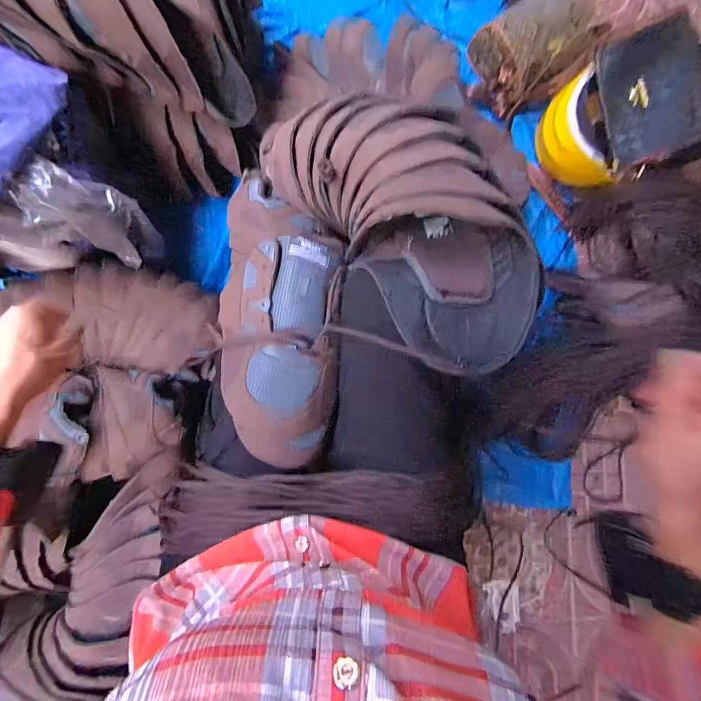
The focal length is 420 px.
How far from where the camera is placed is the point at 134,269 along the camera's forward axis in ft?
2.152

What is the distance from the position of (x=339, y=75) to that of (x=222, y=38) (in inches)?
10.28

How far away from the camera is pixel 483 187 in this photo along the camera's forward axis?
0.422m

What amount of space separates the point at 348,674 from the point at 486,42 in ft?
3.306

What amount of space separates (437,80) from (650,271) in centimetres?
52.8

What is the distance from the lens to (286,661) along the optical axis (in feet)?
0.661

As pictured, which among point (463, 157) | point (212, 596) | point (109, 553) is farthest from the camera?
point (109, 553)

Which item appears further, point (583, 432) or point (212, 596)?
point (583, 432)

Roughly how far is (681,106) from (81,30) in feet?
2.949

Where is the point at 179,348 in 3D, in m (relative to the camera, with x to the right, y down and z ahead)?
(-0.271, -0.004, 0.667)

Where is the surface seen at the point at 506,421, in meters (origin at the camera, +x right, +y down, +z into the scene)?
(0.326, 0.148, 0.881)

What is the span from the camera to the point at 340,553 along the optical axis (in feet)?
1.165

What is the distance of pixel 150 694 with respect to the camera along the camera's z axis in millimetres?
189

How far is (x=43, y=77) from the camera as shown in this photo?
1.605ft

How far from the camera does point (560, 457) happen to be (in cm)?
85.6

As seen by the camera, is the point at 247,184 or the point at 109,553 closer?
the point at 247,184

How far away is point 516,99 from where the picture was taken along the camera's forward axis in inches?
33.02

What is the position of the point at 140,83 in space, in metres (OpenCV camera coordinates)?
(-0.292, -0.370, 0.584)

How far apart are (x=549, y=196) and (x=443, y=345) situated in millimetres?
660

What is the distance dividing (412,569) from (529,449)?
0.578 meters

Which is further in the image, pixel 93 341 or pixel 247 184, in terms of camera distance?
pixel 93 341

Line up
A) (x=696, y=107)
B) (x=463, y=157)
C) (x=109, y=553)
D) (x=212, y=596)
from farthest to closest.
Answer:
(x=696, y=107), (x=109, y=553), (x=463, y=157), (x=212, y=596)

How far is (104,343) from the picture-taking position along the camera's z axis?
25.58 inches
